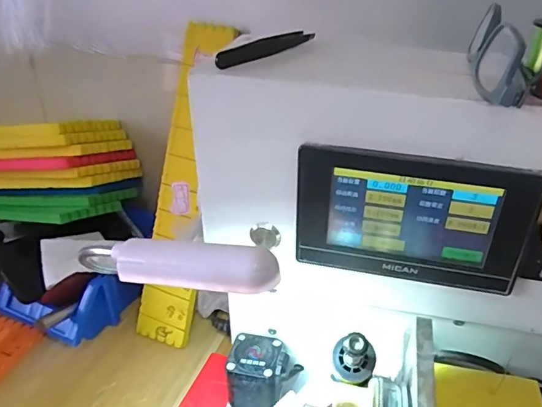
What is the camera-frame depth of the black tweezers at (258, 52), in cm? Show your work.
Edges: (214, 61), (314, 33)
Real size across the view ≈ 6.6 cm
Apparent size = √((314 - 214)² + (61 - 33)²) = 104 px
Focal length ≈ 460 px
Distance = focal length · real size / apparent size = 460 · 6.6 / 104 = 29.2 cm
